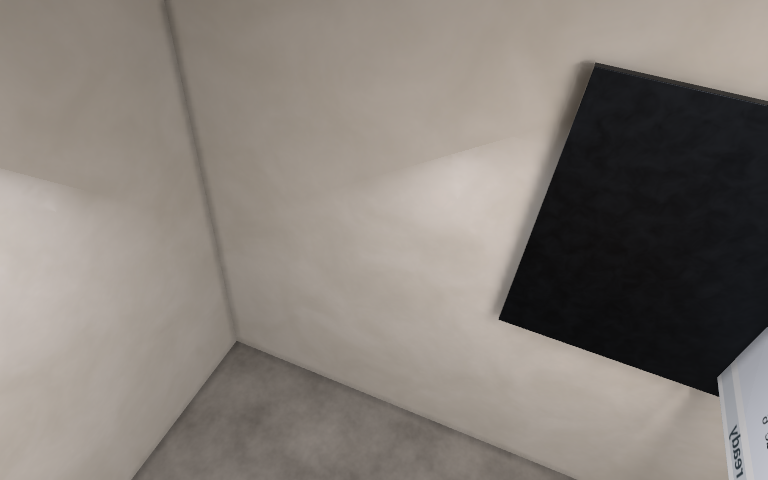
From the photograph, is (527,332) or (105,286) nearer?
(105,286)

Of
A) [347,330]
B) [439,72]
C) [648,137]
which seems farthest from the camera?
[347,330]

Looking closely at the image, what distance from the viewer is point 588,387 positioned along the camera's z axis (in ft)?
7.184

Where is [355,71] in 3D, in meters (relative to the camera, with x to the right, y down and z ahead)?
(-0.094, -0.554, 1.648)

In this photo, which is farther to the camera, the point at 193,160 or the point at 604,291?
the point at 193,160

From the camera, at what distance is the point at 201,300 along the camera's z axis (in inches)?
102.65

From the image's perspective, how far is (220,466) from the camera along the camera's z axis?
2.591 meters

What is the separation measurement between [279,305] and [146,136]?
116.0cm

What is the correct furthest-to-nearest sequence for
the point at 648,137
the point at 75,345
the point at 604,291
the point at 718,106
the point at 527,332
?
the point at 527,332 > the point at 75,345 > the point at 604,291 > the point at 648,137 > the point at 718,106

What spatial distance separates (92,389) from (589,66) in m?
2.156

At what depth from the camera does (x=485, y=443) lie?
2789 millimetres

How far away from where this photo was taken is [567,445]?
8.270 feet

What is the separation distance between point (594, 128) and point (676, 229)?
0.404m

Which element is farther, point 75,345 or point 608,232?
point 75,345

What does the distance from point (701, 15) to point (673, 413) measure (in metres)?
1.608

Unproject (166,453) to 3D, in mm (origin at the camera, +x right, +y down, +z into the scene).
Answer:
(-1135, 1114, 2617)

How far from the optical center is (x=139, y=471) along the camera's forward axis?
2542 mm

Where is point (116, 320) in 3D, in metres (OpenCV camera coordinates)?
(-1.088, 0.327, 2.040)

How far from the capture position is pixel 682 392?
1999mm

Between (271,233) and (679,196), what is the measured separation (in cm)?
165.1

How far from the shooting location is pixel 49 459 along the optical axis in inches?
75.90

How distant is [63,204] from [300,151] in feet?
2.690

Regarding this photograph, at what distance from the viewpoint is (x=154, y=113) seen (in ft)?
6.166
